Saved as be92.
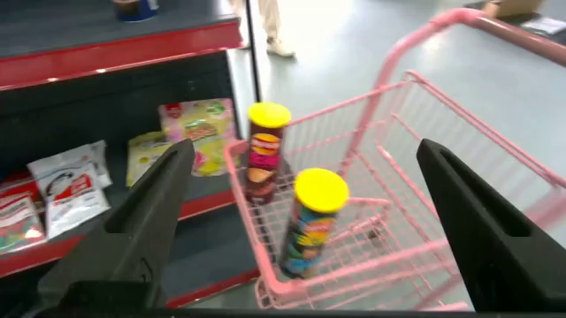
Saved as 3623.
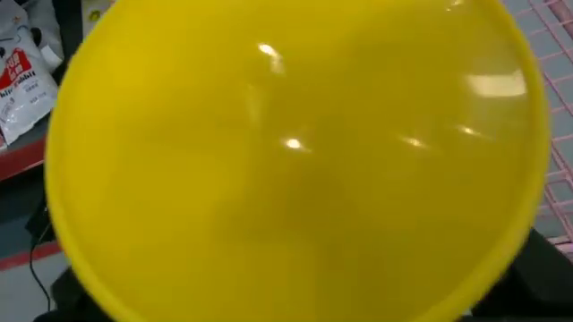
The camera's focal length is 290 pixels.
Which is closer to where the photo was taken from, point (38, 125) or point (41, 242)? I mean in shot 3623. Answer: point (38, 125)
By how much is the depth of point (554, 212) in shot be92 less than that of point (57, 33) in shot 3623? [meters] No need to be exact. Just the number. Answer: 0.16
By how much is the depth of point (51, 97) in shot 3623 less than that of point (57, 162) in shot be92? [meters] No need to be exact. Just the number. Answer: 0.27
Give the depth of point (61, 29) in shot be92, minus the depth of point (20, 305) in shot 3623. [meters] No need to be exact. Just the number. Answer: -0.57
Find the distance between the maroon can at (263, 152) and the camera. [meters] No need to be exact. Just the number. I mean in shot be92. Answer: 0.51
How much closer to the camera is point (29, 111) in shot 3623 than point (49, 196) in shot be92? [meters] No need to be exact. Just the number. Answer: 0.21
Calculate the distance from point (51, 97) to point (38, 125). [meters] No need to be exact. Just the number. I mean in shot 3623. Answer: 0.06
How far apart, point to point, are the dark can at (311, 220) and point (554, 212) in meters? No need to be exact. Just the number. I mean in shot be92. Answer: 0.32
